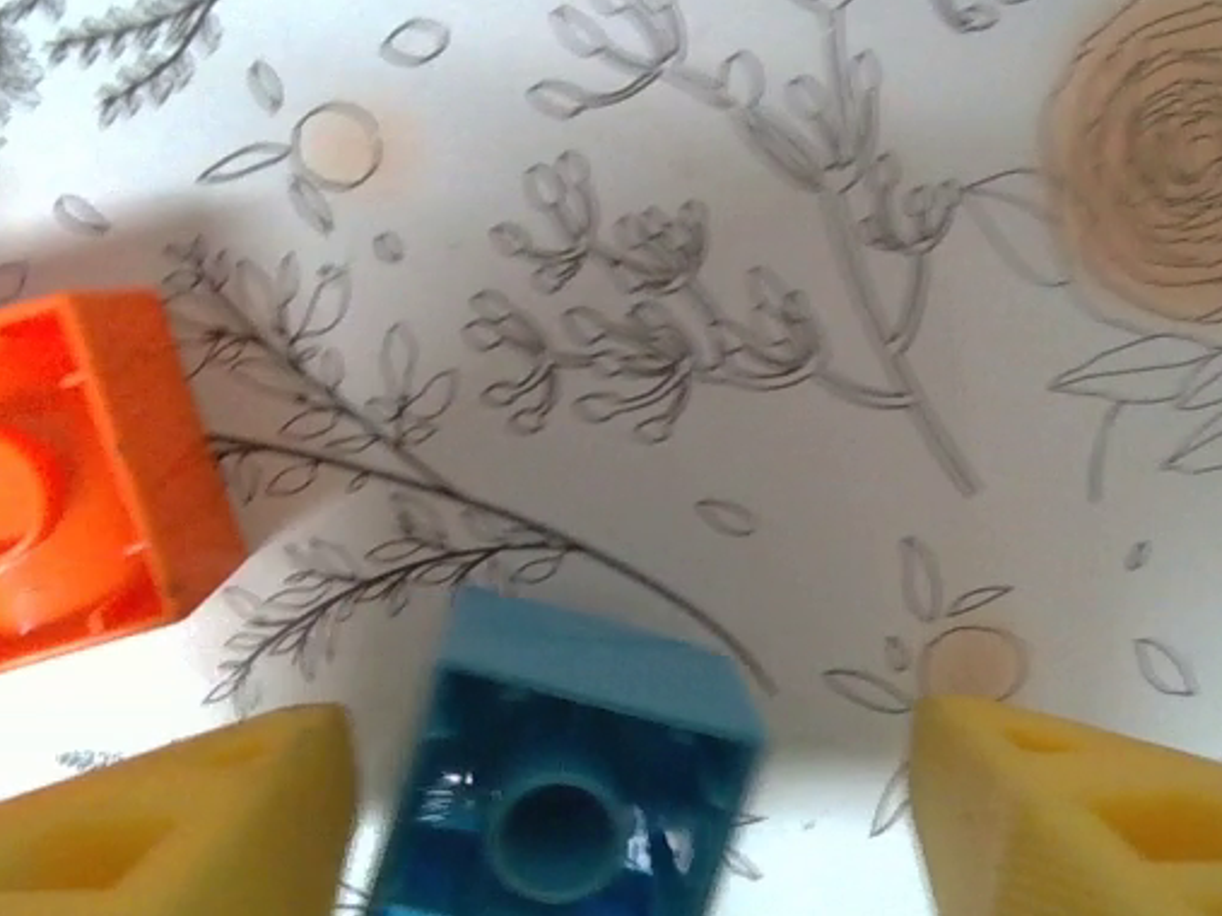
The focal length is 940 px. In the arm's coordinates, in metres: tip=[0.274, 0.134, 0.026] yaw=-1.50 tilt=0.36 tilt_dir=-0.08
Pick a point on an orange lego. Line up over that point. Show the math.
Orange lego: at (39, 505)
Going straight down, the gripper lands at: (633, 743)
Gap right in the picture ≈ -0.054 m
Gap up in the picture ≈ 0.026 m
Picture right, in the arm's axes = (cos(yaw), sin(yaw)) = (cos(-1.50), sin(-1.50)) = (0.071, -0.997)
Picture up, in the arm's axes = (-sin(yaw), cos(yaw)) = (0.997, 0.071)
Move = gap right × picture right + gap up × picture up = -0.054 × (0.071, -0.997) + 0.026 × (0.997, 0.071) = (0.022, 0.056) m
Target = tip + move = (0.274, 0.134) + (0.022, 0.056) = (0.296, 0.190) m
Distance to move = √(0.022² + 0.056²) = 0.060 m
Lined up before the move (within 0.02 m)? 0.060 ≥ 0.02, so no
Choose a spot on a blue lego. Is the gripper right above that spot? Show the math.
Blue lego: at (584, 758)
Going straight down, the gripper lands at: (633, 743)
Gap right in the picture ≈ -0.005 m
Gap up in the picture ≈ 0.003 m
Picture right, in the arm's axes = (cos(yaw), sin(yaw)) = (cos(-1.50), sin(-1.50)) = (0.071, -0.997)
Picture up, in the arm's axes = (-sin(yaw), cos(yaw)) = (0.997, 0.071)
Move = gap right × picture right + gap up × picture up = -0.005 × (0.071, -0.997) + 0.003 × (0.997, 0.071) = (0.003, 0.005) m
Target = tip + move = (0.274, 0.134) + (0.003, 0.005) = (0.277, 0.139) m
Distance to move = √(0.003² + 0.005²) = 0.006 m
Lined up (within 0.02 m)? 0.006 < 0.02, so yes
